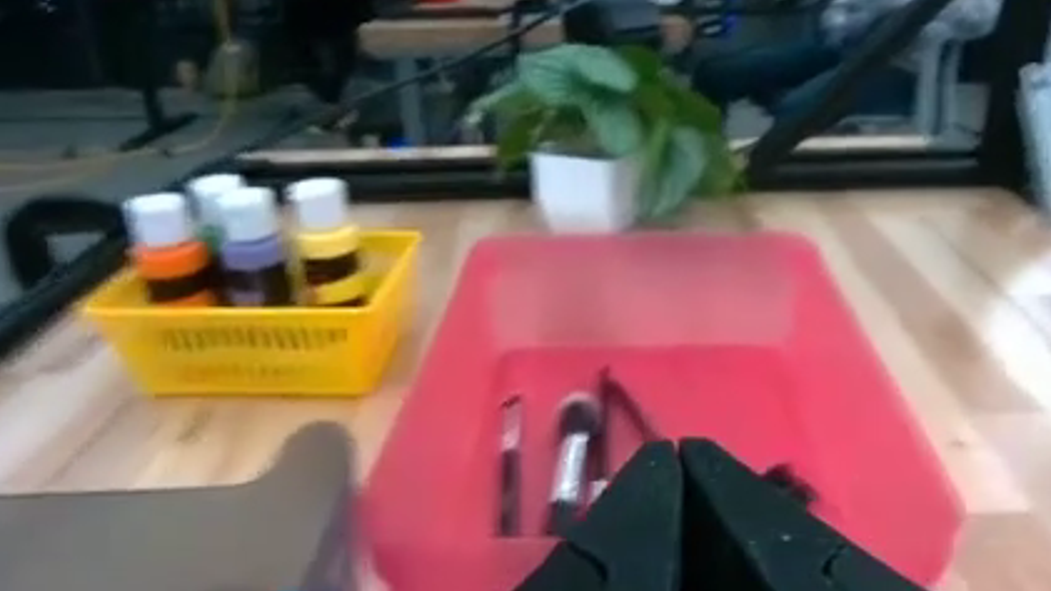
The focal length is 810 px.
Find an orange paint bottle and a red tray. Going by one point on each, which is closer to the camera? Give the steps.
Orange paint bottle: at (171, 255), depth ≈ 42.4 cm
Red tray: at (715, 320), depth ≈ 47.7 cm
Comparison: 42.4 < 47.7
Closer to the camera: orange paint bottle
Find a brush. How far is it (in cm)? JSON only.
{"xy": [582, 410], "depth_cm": 38.9}
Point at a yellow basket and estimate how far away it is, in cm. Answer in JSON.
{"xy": [315, 352], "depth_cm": 42.4}
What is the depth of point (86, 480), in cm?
37.8
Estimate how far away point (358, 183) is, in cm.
74.4
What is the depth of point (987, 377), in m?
0.45
